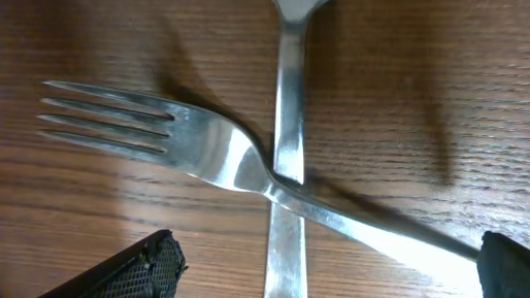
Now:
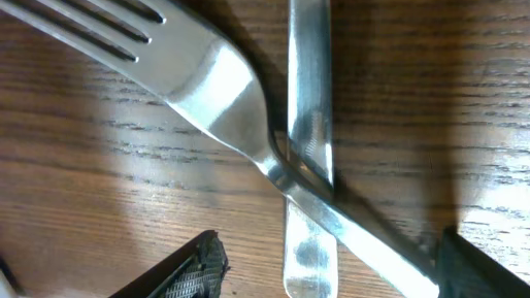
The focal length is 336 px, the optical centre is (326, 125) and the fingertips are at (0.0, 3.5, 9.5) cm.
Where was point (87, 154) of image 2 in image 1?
[107, 202]
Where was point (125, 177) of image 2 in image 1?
[136, 221]
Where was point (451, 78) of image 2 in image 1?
[382, 150]
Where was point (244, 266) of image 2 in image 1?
[230, 297]
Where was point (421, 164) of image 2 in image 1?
[367, 208]
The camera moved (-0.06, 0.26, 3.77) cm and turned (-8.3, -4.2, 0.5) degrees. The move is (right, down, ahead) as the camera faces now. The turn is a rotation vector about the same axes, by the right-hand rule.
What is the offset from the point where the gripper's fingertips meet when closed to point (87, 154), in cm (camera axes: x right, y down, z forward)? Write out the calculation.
Same point in image 1: (107, 202)
Lens distortion: small
With the camera's turn undone = (107, 202) rotated by (8.3, 4.2, -0.5) degrees = (145, 152)
Shift in x = 145 − 87 = 58 px
Pixels from centre = 145 − 326 = -181 px
Depth = (focal length × move right − pixels from centre × move ahead) / shift = (336 × (-0.06) − (-181) × 3.77) / 58 = (-20.16 − (-682.37)) / 58 = 662.21 / 58 = 11.4 cm
Right of the camera = (x − centre x) × depth / focal length = (87 − 326) × 11.4 / 336 = -8.1 cm
Down from the camera = (y − centre y) × depth / focal length = (154 − 125) × 11.4 / 336 = 1.0 cm
Offset = (right, down, depth) − fingertips = (-8.1, 1.0, 11.4) − (0.0, 3.5, 9.5) = (-8.1, -2.5, 1.9) cm
Between the fingers? no
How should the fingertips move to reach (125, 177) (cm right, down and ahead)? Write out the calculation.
Same point in image 1: (136, 221)
Lens distortion: small
With the camera's turn undone = (136, 221) rotated by (8.3, 4.2, -0.5) degrees = (173, 169)
Shift in x = 173 − 125 = 48 px
Pixels from centre = 173 − 326 = -153 px
Depth = (focal length × move right − pixels from centre × move ahead) / shift = (336 × (-0.06) − (-153) × 3.77) / 48 = (-20.16 − (-576.81)) / 48 = 556.65 / 48 = 11.6 cm
Right of the camera = (x − centre x) × depth / focal length = (125 − 326) × 11.6 / 336 = -6.9 cm
Down from the camera = (y − centre y) × depth / focal length = (177 − 125) × 11.6 / 336 = 1.8 cm
Offset = (right, down, depth) − fingertips = (-6.9, 1.8, 11.6) − (0.0, 3.5, 9.5) = (-6.9, -1.7, 2.1) cm
Between the fingers? no
